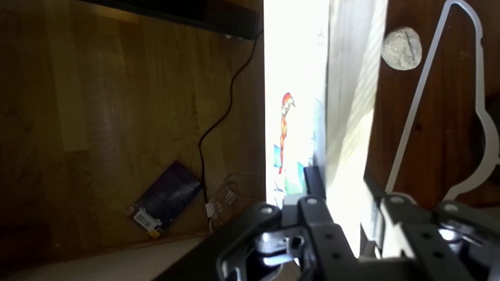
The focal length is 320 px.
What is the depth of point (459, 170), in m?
0.48
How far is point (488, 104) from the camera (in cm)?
48.7
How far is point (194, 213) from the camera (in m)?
0.90
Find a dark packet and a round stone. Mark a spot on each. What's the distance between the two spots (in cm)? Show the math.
Dark packet: at (168, 199), depth ≈ 88.4 cm
Round stone: at (403, 49), depth ≈ 44.9 cm
Offset in the image plane ≈ 56.0 cm
Depth offset = 88.4 − 44.9 = 43.5 cm
Distance = √(offset in the image plane² + depth offset²) = √(56.0² + 43.5²) = 70.9 cm
